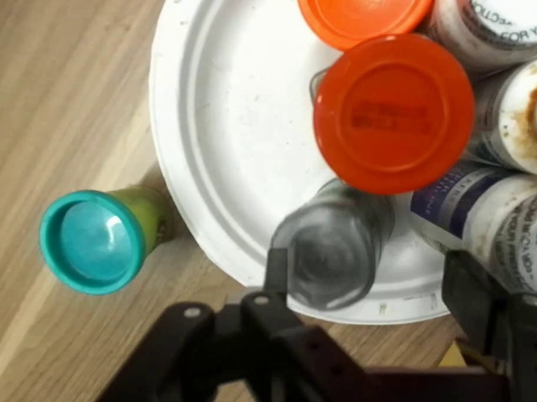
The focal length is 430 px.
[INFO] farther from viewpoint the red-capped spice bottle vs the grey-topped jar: The grey-topped jar.
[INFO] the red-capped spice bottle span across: 42mm.
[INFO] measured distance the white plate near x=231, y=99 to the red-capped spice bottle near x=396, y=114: 129mm.
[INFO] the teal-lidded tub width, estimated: 48mm.
